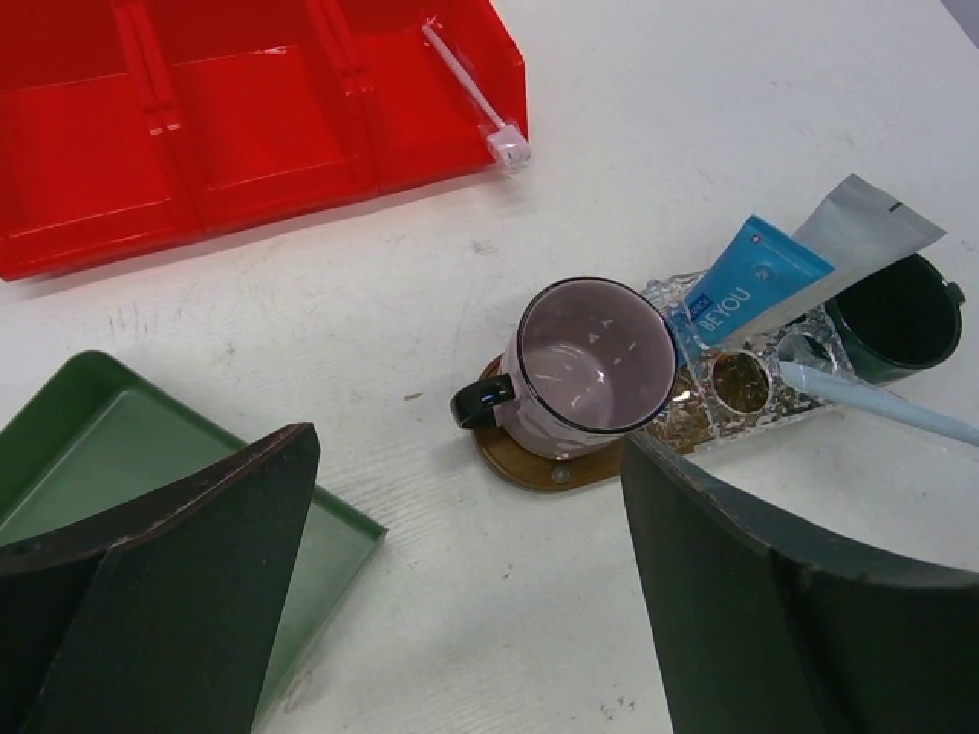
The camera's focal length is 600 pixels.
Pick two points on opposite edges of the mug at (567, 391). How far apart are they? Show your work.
Real size: about 11.0 cm
Edge pixels: (523, 445), (643, 298)
Size in the image = sqrt((643 - 523)^2 + (445 - 298)^2) = 190 px
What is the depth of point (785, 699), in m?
0.069
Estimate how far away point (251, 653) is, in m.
0.111
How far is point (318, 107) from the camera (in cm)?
46.8
